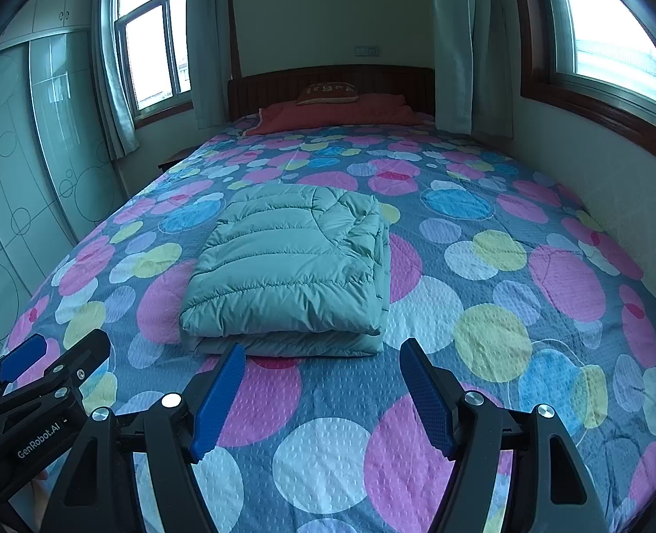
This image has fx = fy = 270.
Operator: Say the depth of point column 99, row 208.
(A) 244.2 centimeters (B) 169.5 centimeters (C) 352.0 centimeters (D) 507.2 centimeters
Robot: (B) 169.5 centimeters
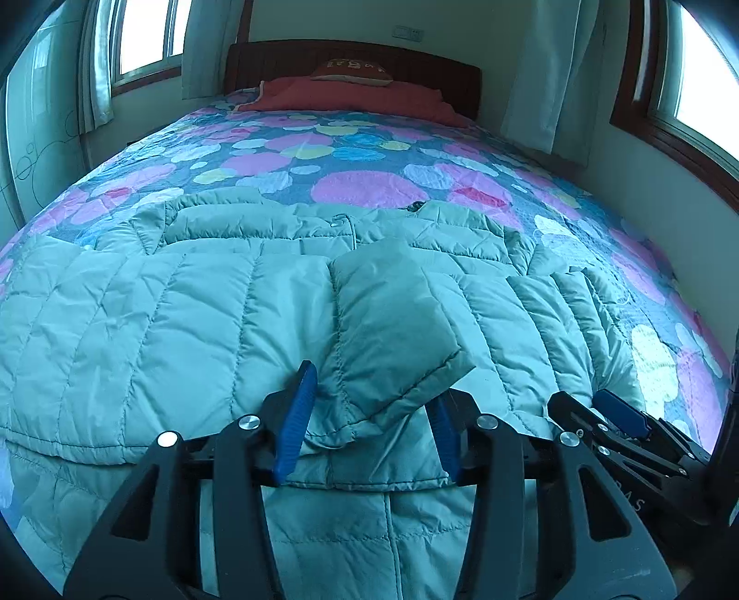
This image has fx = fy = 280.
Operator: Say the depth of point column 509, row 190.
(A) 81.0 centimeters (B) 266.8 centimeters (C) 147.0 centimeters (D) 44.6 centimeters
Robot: (D) 44.6 centimeters
